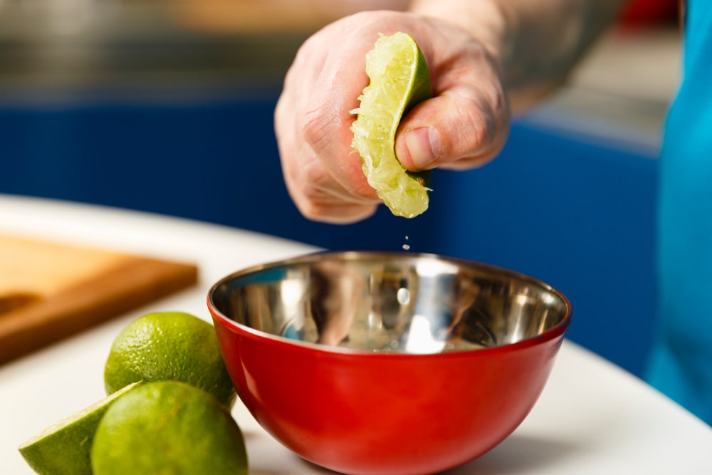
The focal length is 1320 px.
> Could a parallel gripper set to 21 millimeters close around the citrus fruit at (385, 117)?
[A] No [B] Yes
[A] No
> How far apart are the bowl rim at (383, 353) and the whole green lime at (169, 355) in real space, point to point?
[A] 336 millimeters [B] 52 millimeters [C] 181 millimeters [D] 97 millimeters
[D] 97 millimeters
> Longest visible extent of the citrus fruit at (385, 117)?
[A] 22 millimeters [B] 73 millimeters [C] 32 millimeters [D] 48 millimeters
[B] 73 millimeters
